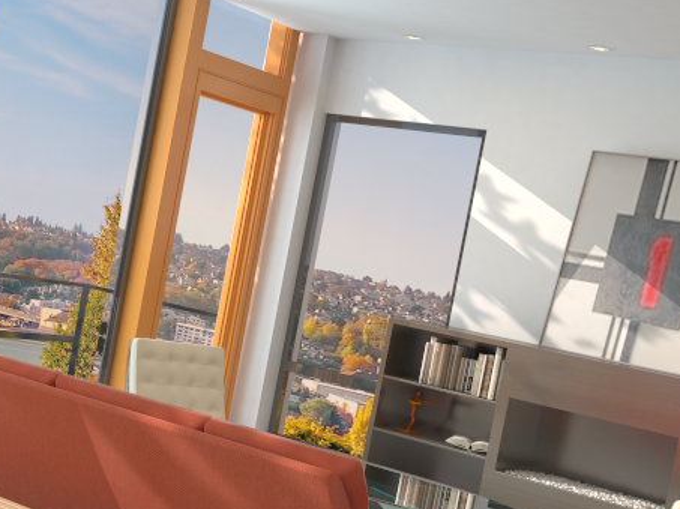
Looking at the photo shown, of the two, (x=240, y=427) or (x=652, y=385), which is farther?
(x=652, y=385)

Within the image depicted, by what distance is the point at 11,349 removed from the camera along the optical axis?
337 inches

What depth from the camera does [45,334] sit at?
8812mm

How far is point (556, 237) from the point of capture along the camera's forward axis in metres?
9.23

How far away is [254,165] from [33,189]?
86.1 inches

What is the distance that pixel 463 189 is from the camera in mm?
9739

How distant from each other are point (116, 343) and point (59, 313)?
24.2 inches

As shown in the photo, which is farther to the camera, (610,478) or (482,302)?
(482,302)

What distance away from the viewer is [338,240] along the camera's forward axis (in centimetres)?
1027

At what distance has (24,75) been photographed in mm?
8332

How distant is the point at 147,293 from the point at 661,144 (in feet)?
11.8

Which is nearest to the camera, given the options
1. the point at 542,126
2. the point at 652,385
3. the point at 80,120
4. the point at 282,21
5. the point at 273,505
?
the point at 273,505

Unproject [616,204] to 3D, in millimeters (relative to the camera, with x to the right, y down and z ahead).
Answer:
(1775, -315, 8826)

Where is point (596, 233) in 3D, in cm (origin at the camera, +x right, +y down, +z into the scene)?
(165, -13, 883)

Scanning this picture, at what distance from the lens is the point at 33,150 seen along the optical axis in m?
8.49

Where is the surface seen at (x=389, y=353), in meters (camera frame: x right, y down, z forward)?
(0.33, 0.67, 9.08)

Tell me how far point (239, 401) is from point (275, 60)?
8.70ft

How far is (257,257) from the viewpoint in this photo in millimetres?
10332

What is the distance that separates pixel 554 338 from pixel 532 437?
0.71 meters

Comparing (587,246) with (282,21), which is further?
(282,21)

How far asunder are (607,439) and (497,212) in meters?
1.99

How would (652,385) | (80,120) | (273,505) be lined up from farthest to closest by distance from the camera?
(80,120) → (652,385) → (273,505)

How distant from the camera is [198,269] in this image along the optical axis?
9920 mm
